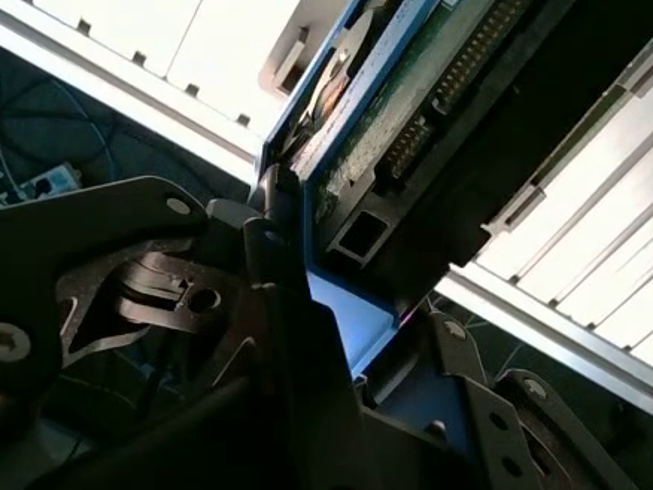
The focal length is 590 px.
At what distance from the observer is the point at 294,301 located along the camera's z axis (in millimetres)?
97

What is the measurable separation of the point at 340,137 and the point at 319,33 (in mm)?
230

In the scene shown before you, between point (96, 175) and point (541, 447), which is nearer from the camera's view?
point (541, 447)

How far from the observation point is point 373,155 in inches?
5.32

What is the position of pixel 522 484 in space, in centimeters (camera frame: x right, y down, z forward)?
(2.9, 3.5, 8.7)

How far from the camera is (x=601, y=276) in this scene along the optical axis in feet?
1.52

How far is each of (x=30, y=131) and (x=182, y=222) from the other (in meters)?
1.29

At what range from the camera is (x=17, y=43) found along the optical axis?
0.38 m

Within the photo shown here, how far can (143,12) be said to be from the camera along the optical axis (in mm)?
370

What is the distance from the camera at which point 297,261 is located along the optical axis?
0.11 meters

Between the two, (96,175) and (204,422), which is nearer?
(204,422)

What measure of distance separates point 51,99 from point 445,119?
1.25 metres

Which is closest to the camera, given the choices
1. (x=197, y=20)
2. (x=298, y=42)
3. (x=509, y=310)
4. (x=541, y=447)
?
(x=541, y=447)

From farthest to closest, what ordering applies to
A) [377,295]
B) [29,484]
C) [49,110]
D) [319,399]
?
[49,110], [377,295], [319,399], [29,484]

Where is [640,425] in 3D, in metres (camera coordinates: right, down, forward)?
(0.812, 0.469, 1.577)

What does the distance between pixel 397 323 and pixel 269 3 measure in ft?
0.96

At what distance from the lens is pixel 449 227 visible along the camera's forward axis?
0.13 m

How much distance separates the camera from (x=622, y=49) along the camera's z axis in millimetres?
112

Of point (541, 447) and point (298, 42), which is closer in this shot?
point (541, 447)

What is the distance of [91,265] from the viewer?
0.292 ft

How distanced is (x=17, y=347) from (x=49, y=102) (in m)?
1.29

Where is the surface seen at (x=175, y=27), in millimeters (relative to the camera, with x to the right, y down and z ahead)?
(-97, -139, 375)
